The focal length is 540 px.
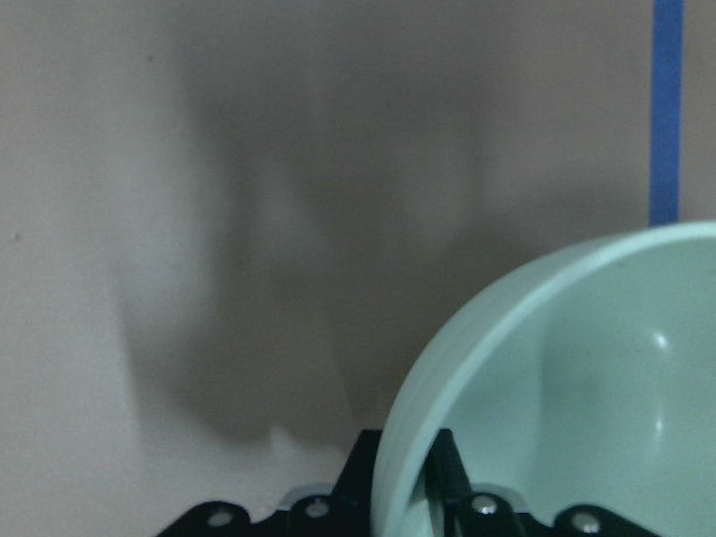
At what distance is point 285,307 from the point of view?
15.2 centimetres

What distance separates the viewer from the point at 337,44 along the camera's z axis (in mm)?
144

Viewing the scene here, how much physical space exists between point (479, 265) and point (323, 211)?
49mm

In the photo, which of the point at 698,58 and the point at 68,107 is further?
the point at 698,58

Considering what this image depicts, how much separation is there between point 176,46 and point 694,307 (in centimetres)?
15.1

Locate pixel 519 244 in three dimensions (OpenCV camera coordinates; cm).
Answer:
(4.9, -0.7, 16.1)

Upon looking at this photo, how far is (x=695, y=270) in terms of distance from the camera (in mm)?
134

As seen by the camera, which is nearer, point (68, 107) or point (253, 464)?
point (68, 107)

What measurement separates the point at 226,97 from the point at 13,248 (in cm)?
6.8

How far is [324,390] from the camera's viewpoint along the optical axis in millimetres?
158

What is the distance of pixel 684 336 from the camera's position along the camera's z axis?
0.149 meters

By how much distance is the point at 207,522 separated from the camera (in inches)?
4.10

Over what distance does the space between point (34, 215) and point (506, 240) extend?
0.426 ft

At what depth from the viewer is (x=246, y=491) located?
0.159 metres

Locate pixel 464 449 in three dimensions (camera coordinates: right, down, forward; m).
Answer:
(0.030, 0.051, 0.152)

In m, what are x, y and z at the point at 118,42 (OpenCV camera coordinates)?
(-0.060, -0.057, 0.135)

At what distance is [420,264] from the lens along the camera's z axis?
15.7 cm

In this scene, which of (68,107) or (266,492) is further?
(266,492)

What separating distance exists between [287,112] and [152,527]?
0.410ft

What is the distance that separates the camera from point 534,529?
4.23 inches

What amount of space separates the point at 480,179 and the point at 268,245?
6.4 centimetres
